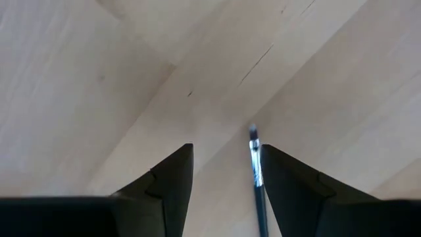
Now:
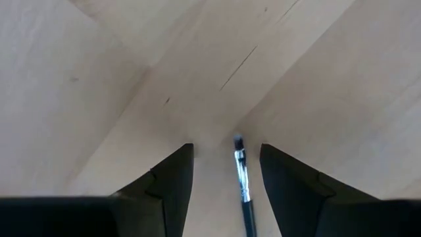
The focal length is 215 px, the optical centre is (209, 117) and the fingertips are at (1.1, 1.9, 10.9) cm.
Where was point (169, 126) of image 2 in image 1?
[189, 118]
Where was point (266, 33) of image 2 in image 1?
[281, 33]
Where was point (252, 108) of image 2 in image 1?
[267, 102]
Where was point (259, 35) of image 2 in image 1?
[275, 35]
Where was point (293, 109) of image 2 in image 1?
[304, 102]
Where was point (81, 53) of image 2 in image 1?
[108, 52]
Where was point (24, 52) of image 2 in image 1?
[54, 52]
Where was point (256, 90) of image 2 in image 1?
[271, 85]
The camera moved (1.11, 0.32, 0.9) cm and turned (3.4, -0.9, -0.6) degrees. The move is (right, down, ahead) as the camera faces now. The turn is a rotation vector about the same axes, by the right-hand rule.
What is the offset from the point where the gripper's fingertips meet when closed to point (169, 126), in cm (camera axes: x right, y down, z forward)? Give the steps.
In image 1: (189, 118)
Lens distortion: small
Corrected for the turn = (189, 118) rotated by (-3.4, 0.9, 0.6) degrees = (192, 131)
Parallax in x = 192 - 169 = 23 px
Pixels from centre = 192 - 209 = -17 px
Depth = (focal length * move right - pixels from centre * move ahead) / parallax = (215 * 1.11 - (-17) * 0.9) / 23 = (238.65 - (-15.3)) / 23 = 253.95 / 23 = 11.0 cm
Right of the camera = (x - centre x) * depth / focal length = (169 - 209) * 11.0 / 215 = -2.0 cm
Down from the camera = (y - centre y) * depth / focal length = (126 - 117) * 11.0 / 215 = 0.5 cm
Offset = (right, down, depth) - fingertips = (-2.0, 0.5, 11.0) - (1.1, 1.9, 10.9) = (-3.1, -1.4, 0.1) cm
Between the fingers? maybe
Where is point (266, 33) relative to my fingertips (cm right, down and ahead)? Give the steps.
In image 1: (281, 33)
Lens distortion: small
Corrected for the turn = (281, 33) rotated by (-3.4, 0.9, 0.6) degrees = (284, 48)
Parallax in x = 284 - 266 = 18 px
Pixels from centre = 284 - 209 = 75 px
Depth = (focal length * move right - pixels from centre * move ahead) / parallax = (215 * 1.11 - 75 * 0.9) / 18 = (238.65 - 67.5) / 18 = 171.15 / 18 = 9.5 cm
Right of the camera = (x - centre x) * depth / focal length = (266 - 209) * 9.5 / 215 = 2.5 cm
Down from the camera = (y - centre y) * depth / focal length = (33 - 117) * 9.5 / 215 = -3.7 cm
Offset = (right, down, depth) - fingertips = (2.5, -3.7, 9.5) - (1.1, 1.9, 10.9) = (1.4, -5.6, -1.4) cm
Between the fingers? no
